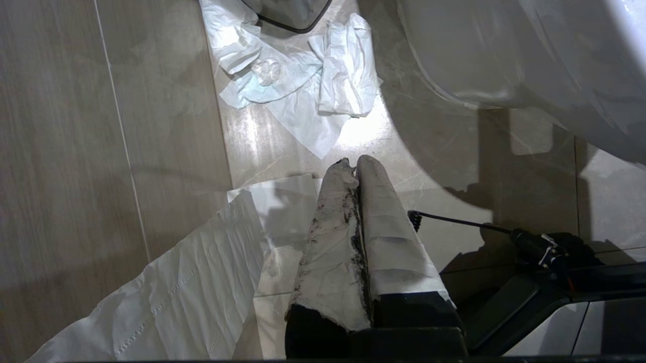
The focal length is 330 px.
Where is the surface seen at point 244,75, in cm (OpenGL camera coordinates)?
(-14.5, 20.0, -58.7)

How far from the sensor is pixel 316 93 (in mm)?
593

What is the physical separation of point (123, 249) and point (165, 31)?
0.278 meters

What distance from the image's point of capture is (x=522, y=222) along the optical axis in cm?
62.5

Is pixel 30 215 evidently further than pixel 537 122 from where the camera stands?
No

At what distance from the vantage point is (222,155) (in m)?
0.605

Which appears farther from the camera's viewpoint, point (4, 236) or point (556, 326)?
point (556, 326)

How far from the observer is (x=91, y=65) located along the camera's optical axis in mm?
276

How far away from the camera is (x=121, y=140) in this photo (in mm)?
309

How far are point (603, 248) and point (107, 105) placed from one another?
83.4 centimetres

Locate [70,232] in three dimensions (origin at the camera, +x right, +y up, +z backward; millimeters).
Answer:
(-189, -34, -240)

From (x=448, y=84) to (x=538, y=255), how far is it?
0.939 ft

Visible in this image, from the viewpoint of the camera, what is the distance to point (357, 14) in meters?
0.560

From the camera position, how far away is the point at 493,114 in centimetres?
60.0

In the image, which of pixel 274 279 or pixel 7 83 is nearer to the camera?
pixel 7 83

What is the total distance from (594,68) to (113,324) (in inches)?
11.70

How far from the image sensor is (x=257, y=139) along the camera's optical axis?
2.023 feet
